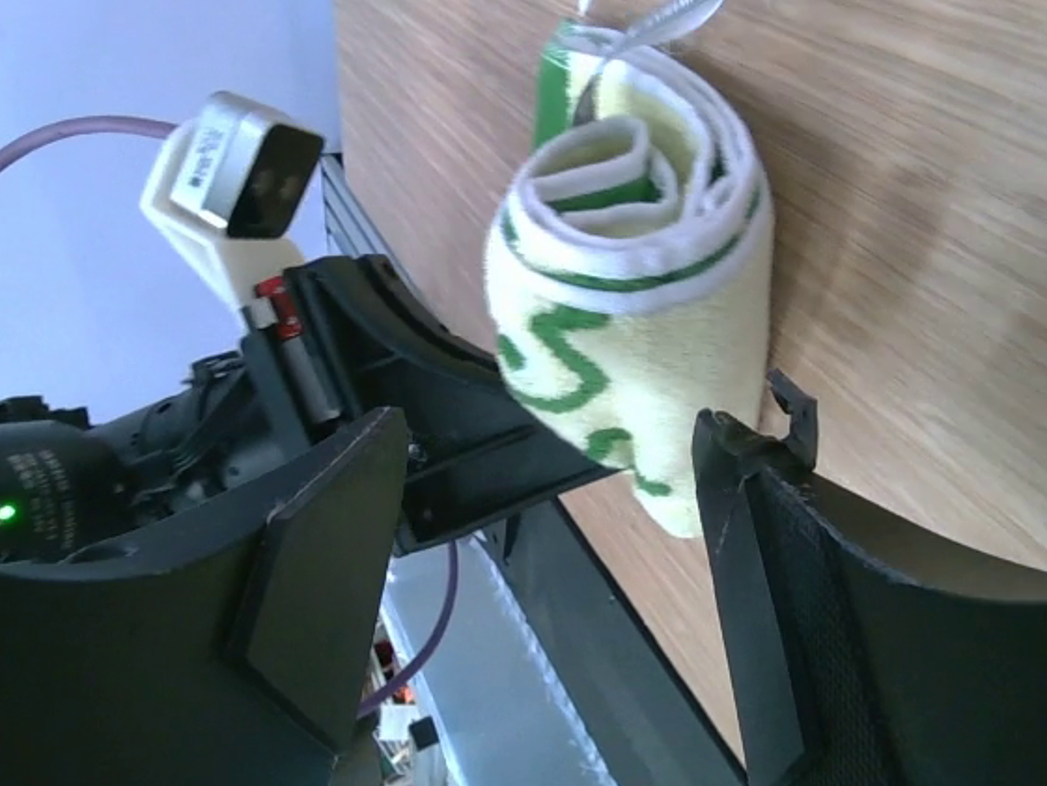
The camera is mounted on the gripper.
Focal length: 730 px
The real-world width of the pale yellow green-patterned terry towel is close to 0.07 metres.
The physical length of the pale yellow green-patterned terry towel comes to roughly 0.10 metres.
The pale yellow green-patterned terry towel lies at roughly 0.16 metres from the camera.
